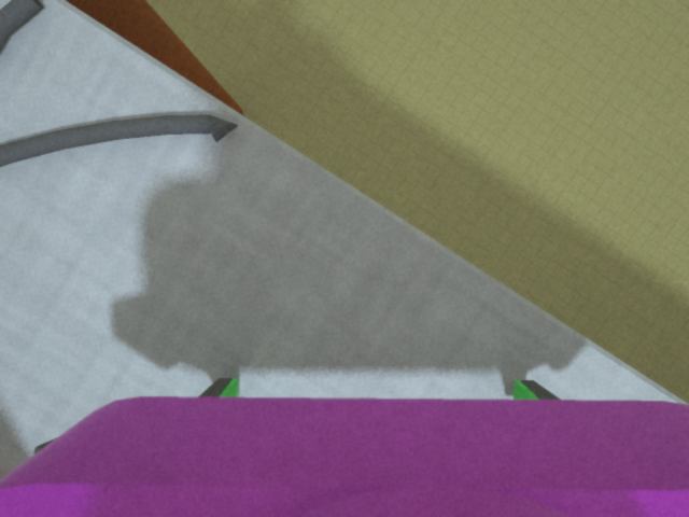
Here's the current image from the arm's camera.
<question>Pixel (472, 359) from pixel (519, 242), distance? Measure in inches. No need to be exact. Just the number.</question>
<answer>30</answer>
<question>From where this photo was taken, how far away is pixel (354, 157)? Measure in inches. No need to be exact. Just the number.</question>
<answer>32</answer>
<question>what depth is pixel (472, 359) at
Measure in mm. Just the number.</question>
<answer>142</answer>
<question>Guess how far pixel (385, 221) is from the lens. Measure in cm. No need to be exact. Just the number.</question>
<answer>14</answer>
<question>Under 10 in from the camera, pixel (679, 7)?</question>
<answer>no</answer>
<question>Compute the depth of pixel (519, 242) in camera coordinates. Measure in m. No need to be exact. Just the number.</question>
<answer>0.82</answer>
